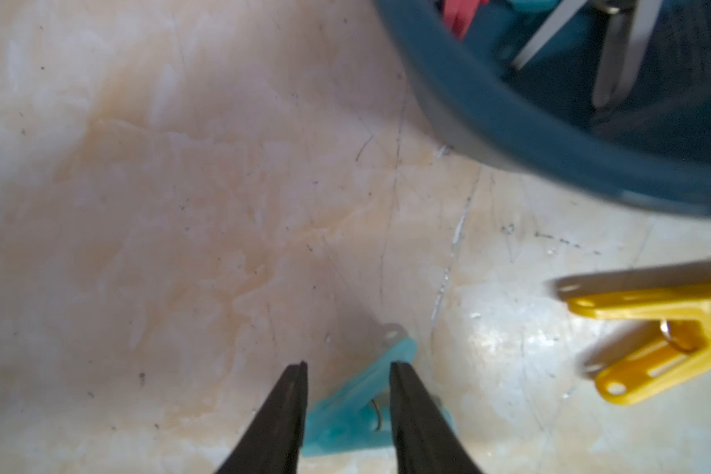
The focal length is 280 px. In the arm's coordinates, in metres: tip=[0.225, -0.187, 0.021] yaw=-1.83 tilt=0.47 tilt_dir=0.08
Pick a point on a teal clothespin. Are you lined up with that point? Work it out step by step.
Teal clothespin: at (348, 416)
Going straight down, the gripper lands at: (352, 355)
Error right in the picture ≈ -0.001 m
Error up in the picture ≈ -0.022 m
Picture right, in the arm's axes = (cos(yaw), sin(yaw)) = (cos(-1.83), sin(-1.83)) = (-0.256, -0.967)
Picture up, in the arm's axes = (-sin(yaw), cos(yaw)) = (0.967, -0.256)
Move = error right · picture right + error up · picture up = -0.001 · (-0.256, -0.967) + (-0.022) · (0.967, -0.256) = (-0.021, 0.007) m
Target = tip + move = (0.225, -0.187) + (-0.021, 0.007) = (0.204, -0.180) m
Length of the move = √((-0.021)² + 0.007²) = 0.022 m
Lined up (within 0.02 m)? 0.022 ≥ 0.02, so no
